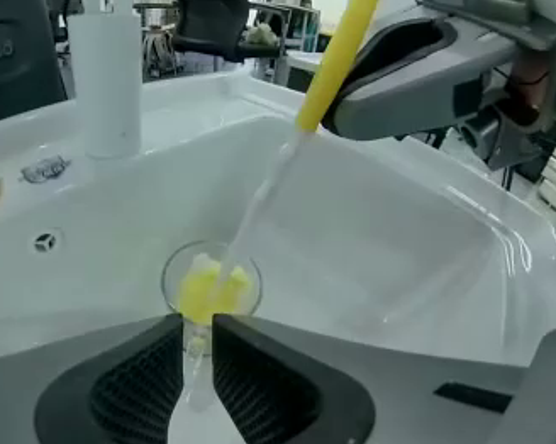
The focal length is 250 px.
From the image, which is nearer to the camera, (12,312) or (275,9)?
(12,312)

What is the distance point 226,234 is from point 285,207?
86mm

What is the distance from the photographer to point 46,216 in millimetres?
136

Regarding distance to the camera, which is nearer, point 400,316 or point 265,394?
point 265,394

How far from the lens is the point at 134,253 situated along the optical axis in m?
0.23

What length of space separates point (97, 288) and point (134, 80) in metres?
0.20

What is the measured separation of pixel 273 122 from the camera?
0.32 meters

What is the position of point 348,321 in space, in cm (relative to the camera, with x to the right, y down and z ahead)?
(8.6, 11.6, 30.8)

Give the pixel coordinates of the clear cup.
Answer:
[211,277]

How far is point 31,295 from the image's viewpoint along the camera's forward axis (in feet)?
0.48

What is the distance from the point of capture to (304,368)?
0.08 metres

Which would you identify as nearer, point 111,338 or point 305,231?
point 111,338

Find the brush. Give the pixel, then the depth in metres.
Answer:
(344, 46), 0.100 metres

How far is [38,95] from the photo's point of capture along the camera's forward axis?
0.37 metres

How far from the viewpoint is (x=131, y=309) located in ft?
0.78

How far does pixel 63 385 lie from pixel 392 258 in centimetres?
31.7

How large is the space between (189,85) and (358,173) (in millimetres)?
235

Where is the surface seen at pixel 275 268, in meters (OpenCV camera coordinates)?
(-0.002, 0.060, 0.336)

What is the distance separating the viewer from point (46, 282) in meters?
0.15
